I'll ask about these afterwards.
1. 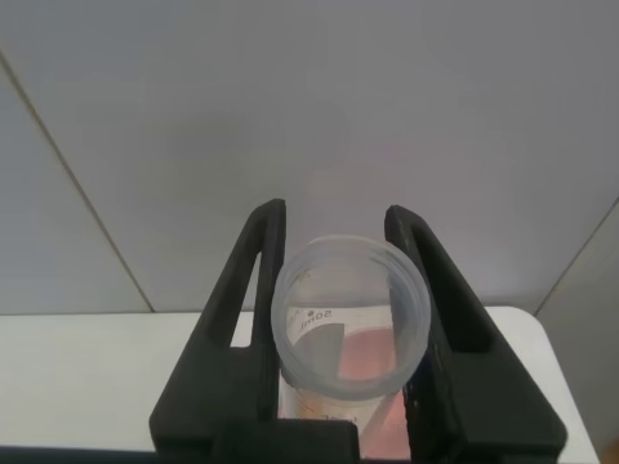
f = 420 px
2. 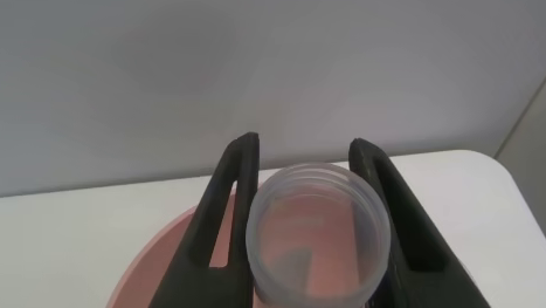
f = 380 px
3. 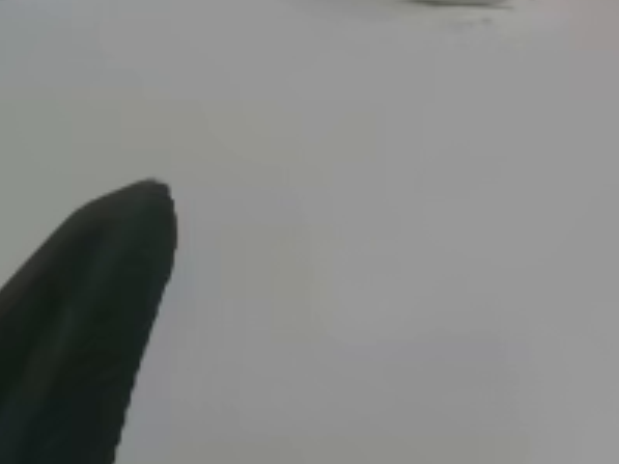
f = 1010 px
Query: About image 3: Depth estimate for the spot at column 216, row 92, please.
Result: 405 mm.
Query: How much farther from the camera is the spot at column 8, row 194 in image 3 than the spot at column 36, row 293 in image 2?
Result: 128 mm.
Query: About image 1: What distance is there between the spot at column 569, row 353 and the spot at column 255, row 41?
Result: 514 mm.
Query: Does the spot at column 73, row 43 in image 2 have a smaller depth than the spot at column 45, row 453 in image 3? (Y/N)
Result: N.
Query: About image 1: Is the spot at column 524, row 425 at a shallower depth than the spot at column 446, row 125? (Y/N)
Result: Y.
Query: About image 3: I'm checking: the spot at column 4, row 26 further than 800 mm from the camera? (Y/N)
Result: N.
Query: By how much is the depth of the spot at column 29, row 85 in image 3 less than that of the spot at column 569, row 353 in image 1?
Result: 97 mm.
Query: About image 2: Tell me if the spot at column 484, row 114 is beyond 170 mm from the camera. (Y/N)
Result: Y.
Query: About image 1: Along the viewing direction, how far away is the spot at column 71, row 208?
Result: 314 mm.
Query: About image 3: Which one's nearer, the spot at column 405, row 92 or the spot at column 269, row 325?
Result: The spot at column 269, row 325.
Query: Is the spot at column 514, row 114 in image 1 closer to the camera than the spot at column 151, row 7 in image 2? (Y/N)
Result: N.
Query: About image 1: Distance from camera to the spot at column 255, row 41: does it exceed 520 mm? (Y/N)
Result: N.
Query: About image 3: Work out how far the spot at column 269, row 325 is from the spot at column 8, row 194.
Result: 113 mm.
